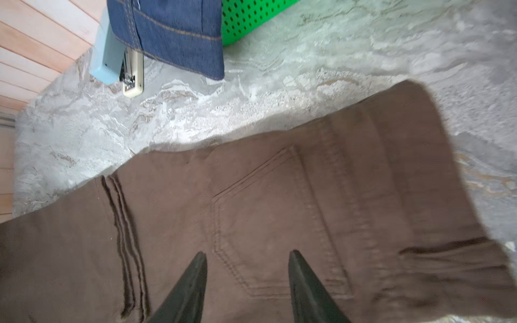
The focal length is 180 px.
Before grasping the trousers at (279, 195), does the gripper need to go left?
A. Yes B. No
B
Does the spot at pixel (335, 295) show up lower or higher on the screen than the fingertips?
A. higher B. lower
B
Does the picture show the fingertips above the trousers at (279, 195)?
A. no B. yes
A
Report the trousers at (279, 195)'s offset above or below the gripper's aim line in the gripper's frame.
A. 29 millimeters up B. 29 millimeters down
B
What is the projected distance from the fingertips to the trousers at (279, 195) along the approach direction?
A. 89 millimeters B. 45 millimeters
A
